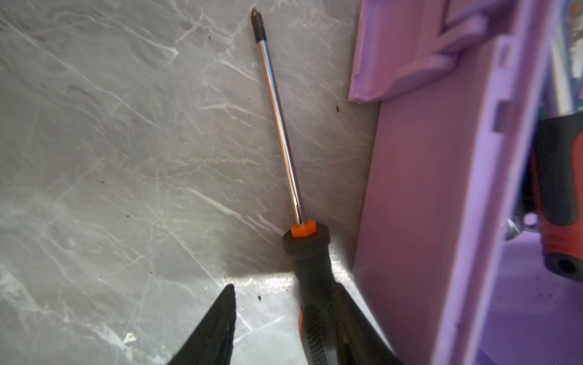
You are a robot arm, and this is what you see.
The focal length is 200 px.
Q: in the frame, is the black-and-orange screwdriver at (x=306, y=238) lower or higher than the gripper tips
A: higher
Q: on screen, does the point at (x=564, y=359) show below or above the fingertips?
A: below
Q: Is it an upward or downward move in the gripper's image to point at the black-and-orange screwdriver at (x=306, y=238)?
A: up
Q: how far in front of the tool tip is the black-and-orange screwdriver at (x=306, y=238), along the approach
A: 1.5 cm
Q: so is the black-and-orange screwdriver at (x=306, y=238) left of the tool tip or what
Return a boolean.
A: false
